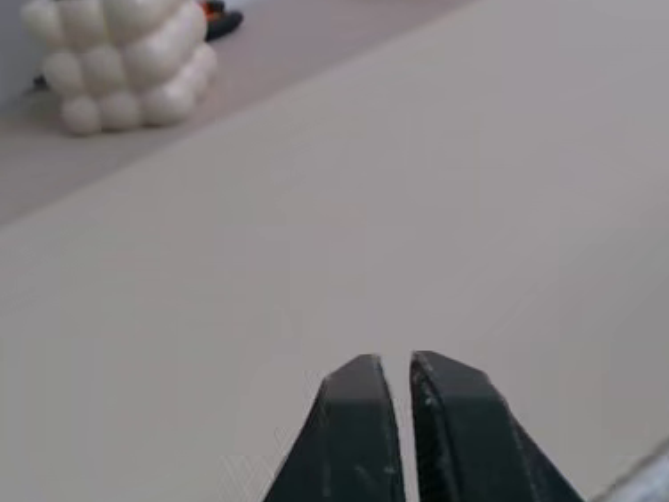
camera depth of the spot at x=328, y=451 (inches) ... 3
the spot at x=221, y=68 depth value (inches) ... 19
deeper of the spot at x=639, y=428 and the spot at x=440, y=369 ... spot at x=639, y=428
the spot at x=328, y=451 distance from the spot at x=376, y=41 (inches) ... 17
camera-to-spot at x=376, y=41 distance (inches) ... 19
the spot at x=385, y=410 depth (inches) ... 3
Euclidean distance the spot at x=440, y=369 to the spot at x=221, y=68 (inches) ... 17
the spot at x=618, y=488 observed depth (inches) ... 7
